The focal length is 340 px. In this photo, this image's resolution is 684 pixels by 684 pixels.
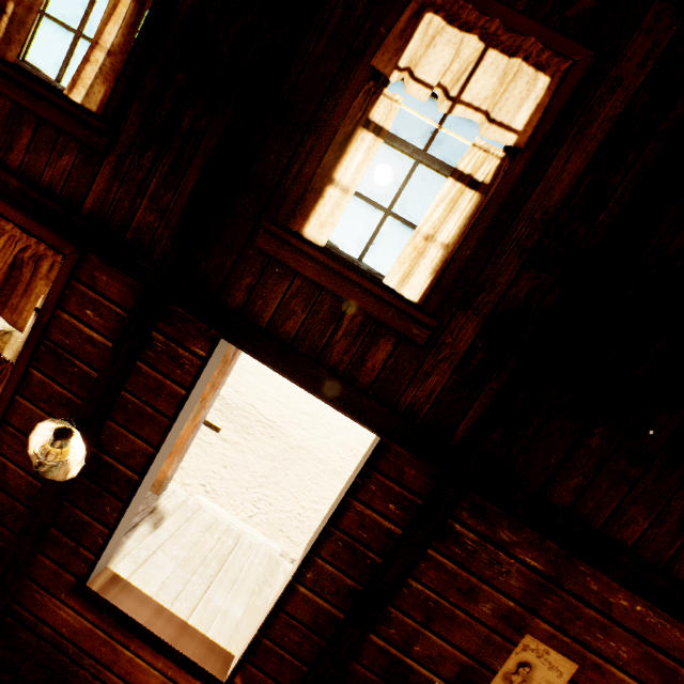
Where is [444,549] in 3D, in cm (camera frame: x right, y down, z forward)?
(68, 138, 228)

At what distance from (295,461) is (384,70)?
313 inches

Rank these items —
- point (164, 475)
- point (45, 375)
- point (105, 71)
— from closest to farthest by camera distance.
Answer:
point (105, 71) < point (45, 375) < point (164, 475)

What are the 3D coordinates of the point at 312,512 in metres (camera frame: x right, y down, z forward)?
(-0.60, 3.47, 6.95)

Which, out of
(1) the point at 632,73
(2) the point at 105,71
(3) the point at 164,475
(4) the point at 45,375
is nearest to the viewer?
(1) the point at 632,73

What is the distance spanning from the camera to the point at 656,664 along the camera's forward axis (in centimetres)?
217

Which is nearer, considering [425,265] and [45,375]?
[425,265]

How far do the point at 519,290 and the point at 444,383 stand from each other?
2.42ft

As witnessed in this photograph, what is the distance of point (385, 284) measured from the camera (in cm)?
224

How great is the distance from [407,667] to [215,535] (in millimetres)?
3146

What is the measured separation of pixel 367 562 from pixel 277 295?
1.93 m

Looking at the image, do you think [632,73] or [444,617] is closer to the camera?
[632,73]

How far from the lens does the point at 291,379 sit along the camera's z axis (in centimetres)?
232

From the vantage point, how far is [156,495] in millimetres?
4695

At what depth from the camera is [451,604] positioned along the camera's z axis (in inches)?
90.4

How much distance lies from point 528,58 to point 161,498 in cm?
587

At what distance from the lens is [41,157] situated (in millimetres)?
2428

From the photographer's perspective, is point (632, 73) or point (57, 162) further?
point (57, 162)

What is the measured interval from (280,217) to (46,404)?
2.24 meters

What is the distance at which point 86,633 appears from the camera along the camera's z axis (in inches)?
105

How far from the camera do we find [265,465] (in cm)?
755

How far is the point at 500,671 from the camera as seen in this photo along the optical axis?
229 centimetres

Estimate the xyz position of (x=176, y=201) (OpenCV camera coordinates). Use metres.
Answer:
(-1.13, -0.96, 2.33)
